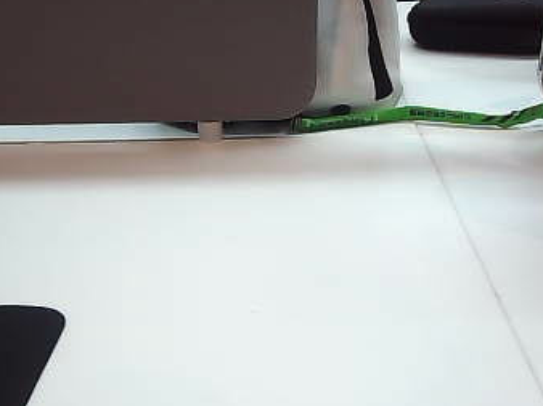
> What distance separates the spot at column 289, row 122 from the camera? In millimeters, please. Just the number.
730
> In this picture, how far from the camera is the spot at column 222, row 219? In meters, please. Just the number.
0.546
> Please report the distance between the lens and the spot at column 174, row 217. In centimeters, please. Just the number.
55.1
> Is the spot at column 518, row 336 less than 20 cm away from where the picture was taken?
no
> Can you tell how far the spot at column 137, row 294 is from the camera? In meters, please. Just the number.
0.448
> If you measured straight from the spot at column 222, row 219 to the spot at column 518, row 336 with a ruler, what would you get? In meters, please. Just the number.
0.233
